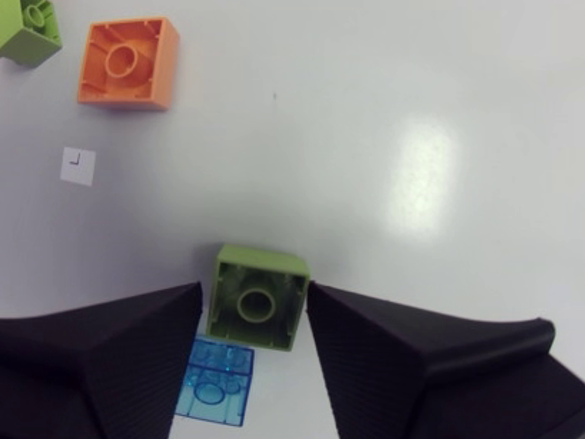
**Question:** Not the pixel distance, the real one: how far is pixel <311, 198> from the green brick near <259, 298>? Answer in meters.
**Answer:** 0.044 m

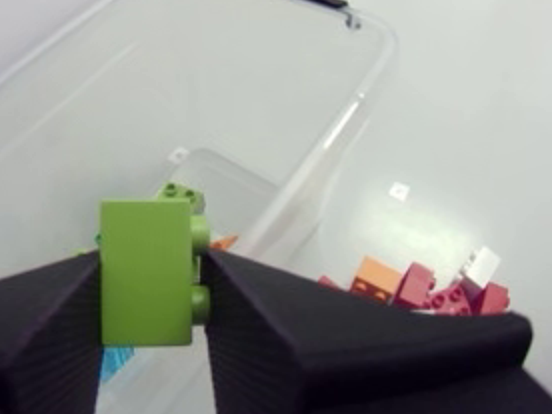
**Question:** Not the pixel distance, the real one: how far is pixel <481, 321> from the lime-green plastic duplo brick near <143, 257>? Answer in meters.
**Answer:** 0.069 m

